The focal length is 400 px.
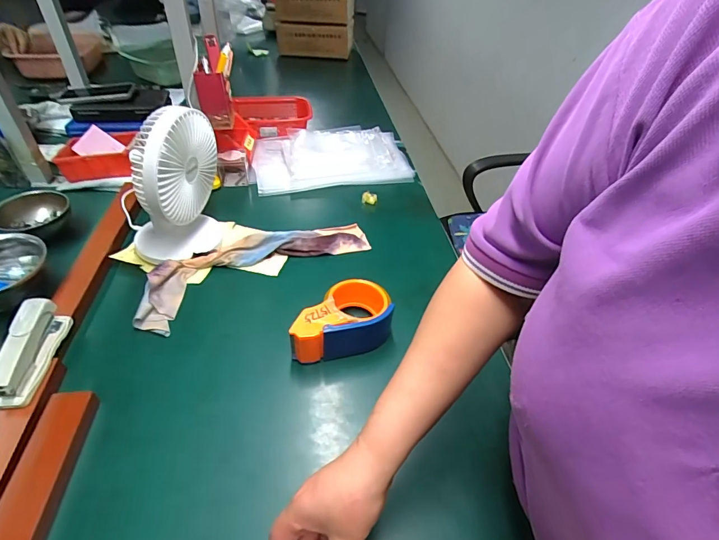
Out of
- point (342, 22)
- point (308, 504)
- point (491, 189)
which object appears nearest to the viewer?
point (308, 504)

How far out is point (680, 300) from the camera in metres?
0.170

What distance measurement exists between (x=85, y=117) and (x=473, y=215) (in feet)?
3.508

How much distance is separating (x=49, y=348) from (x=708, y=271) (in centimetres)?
61.2

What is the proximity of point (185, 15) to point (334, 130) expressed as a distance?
15.11 inches

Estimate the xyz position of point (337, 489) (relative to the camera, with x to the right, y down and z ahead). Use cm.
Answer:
(-1.8, 17.4, 31.8)

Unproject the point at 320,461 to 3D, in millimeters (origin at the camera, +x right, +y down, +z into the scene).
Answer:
(-42, 208, 437)

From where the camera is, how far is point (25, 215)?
26.75 inches

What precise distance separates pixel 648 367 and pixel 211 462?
0.407m

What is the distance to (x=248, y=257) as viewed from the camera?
0.655 metres

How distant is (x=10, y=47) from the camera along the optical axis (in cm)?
123.1

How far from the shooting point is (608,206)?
202 millimetres

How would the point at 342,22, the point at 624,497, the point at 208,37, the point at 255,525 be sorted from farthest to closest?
the point at 342,22 > the point at 208,37 > the point at 255,525 > the point at 624,497

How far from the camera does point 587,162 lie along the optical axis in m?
0.228

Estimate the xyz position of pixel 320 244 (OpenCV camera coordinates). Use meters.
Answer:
(-0.068, -0.044, 0.687)

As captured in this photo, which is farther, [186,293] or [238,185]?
[238,185]

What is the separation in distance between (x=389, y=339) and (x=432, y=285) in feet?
0.568

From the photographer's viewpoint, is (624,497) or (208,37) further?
(208,37)

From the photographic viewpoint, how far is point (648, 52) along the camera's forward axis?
0.650ft

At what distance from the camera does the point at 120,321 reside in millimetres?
564

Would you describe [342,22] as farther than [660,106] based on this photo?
Yes

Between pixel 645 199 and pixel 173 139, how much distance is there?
1.739 ft

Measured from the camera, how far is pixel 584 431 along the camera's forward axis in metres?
0.195
